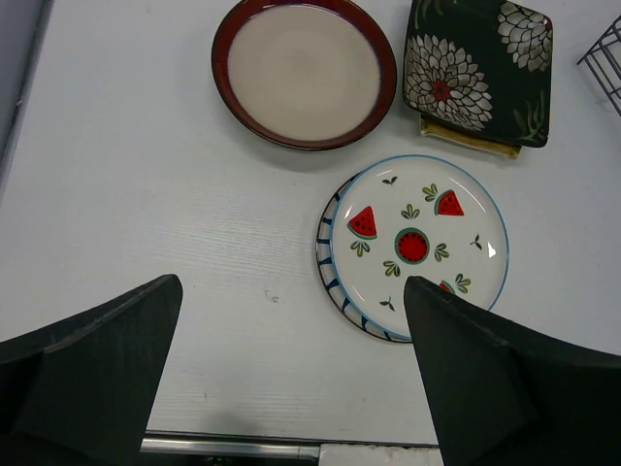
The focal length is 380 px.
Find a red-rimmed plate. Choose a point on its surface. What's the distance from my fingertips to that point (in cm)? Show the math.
Where the fingertips would meet: at (292, 282), depth ≈ 14.9 cm
Red-rimmed plate: at (305, 68), depth ≈ 42.5 cm
Ahead = object depth − fingertip depth = 42.5 − 14.9 = 27.6 cm
Right of the fingertips ≈ 0.4 cm
Down from the fingertips ≈ -20.9 cm
Straight-line distance = √(ahead² + right² + down²) = √(27.6² + 0.4² + (-20.9)²) = 34.6 cm
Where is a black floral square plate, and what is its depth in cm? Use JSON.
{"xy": [477, 67], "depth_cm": 45.2}
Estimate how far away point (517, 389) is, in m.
0.071
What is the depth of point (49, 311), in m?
0.368
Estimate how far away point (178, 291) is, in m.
0.149
